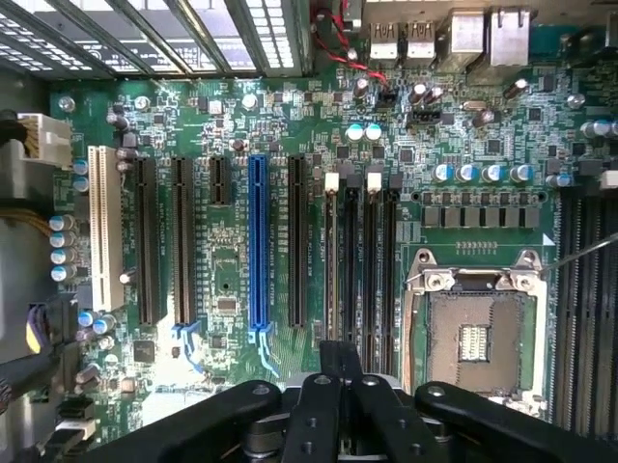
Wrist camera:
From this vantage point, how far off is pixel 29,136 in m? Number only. 0.180
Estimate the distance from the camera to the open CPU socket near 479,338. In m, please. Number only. 0.204
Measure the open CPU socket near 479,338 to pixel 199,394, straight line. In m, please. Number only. 0.157
